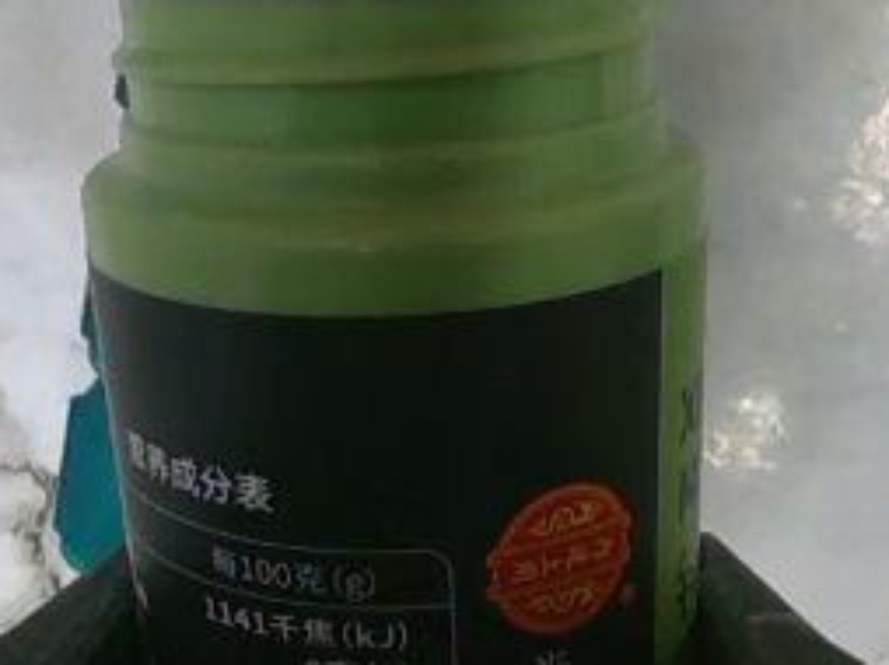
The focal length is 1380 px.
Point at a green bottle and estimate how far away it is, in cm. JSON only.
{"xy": [397, 208], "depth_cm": 9.0}
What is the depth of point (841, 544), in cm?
18.8
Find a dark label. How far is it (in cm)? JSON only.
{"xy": [390, 512], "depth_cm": 9.5}
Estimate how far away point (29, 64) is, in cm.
16.6
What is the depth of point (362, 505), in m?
0.095
